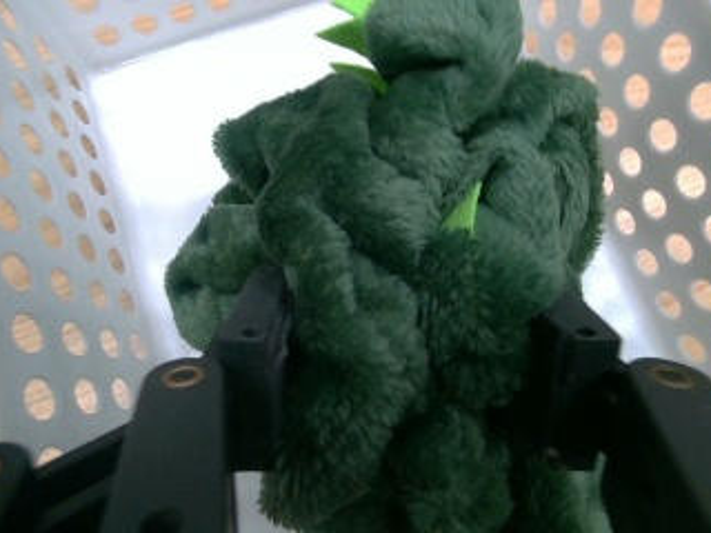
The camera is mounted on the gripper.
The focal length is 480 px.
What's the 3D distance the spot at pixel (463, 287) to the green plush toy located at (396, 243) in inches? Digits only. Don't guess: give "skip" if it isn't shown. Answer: 0.5
